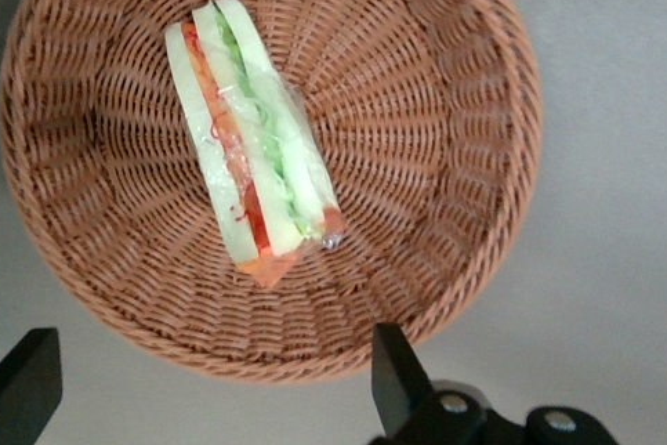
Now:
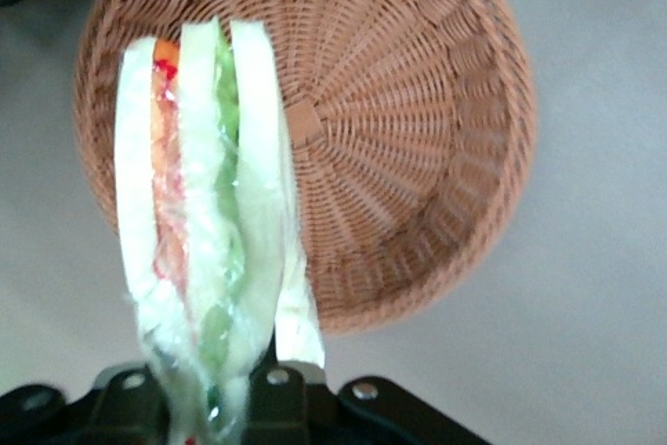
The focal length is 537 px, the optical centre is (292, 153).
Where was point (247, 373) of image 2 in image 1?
moved
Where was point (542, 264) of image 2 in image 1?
[587, 207]
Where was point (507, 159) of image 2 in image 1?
[512, 95]
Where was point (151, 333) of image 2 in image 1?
moved
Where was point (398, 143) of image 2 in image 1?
[385, 122]
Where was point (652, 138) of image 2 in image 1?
[659, 28]
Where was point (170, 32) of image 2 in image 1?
[99, 82]
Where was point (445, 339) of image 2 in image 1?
[510, 325]
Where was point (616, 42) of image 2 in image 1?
out of view
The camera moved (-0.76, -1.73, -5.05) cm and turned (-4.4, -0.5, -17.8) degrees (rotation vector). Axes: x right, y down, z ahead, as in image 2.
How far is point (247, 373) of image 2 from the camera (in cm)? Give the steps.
Same point in image 1: it moved, so can't triangulate
Depth by eye ≈ 11.9 cm
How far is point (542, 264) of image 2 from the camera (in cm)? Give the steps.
Same point in image 1: (587, 207)
Lens distortion: small
Corrected for the turn = (587, 207) rotated by (4.4, 0.5, 17.8) degrees = (566, 254)
Disparity in x = 566 - 542 = 24 px
Pixels from centre = 566 - 292 = 274 px
Depth = (focal length × move right - pixels from centre × move ahead) / disparity = (537 × (-0.76) - 274 × (-5.05)) / 24 = (-408.12 - (-1383.7)) / 24 = 975.58 / 24 = 40.6 cm
